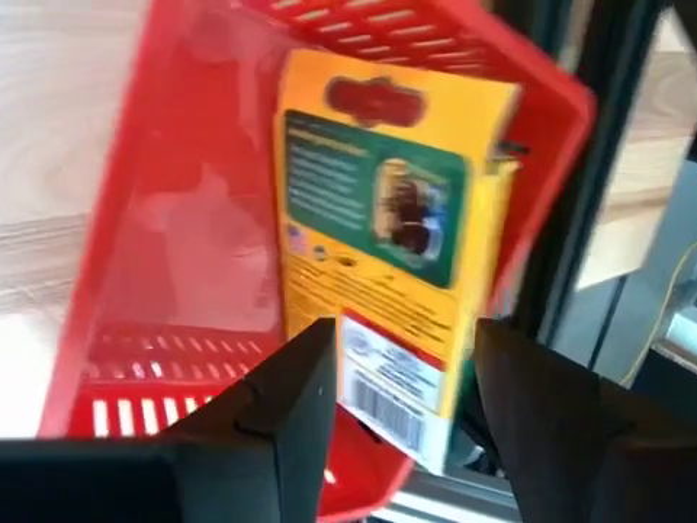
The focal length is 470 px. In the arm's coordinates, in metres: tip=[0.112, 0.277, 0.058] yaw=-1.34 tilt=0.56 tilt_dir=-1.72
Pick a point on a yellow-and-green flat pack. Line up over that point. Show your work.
Yellow-and-green flat pack: at (392, 249)
Where the gripper would land: (321, 245)
Offset right in the picture ≈ 0.011 m
Offset up in the picture ≈ 0.008 m
Picture right, in the arm's axes = (cos(yaw), sin(yaw)) = (cos(-1.34), sin(-1.34)) = (0.229, -0.973)
Picture up, in the arm's axes = (-sin(yaw), cos(yaw)) = (0.973, 0.229)
Move = offset right · picture right + offset up · picture up = 0.011 · (0.229, -0.973) + 0.008 · (0.973, 0.229) = (0.010, -0.009) m
New position = tip + move = (0.112, 0.277) + (0.010, -0.009) = (0.122, 0.268) m
Length of the move = √(0.010² + (-0.009)²) = 0.013 m
Lined up before the move (within 0.02 m)? 0.013 < 0.02, so yes
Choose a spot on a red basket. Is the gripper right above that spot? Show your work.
Red basket: at (182, 218)
Where the gripper would land: (321, 245)
Offset right in the picture ≈ -0.036 m
Offset up in the picture ≈ 0.007 m
Picture right, in the arm's axes = (cos(yaw), sin(yaw)) = (cos(-1.34), sin(-1.34)) = (0.229, -0.973)
Picture up, in the arm's axes = (-sin(yaw), cos(yaw)) = (0.973, 0.229)
Move = offset right · picture right + offset up · picture up = -0.036 · (0.229, -0.973) + 0.007 · (0.973, 0.229) = (-0.001, 0.037) m
New position = tip + move = (0.112, 0.277) + (-0.001, 0.037) = (0.111, 0.314) m
Length of the move = √((-0.001)² + 0.037²) = 0.037 m
Lined up (within 0.02 m)? 0.037 ≥ 0.02, so no
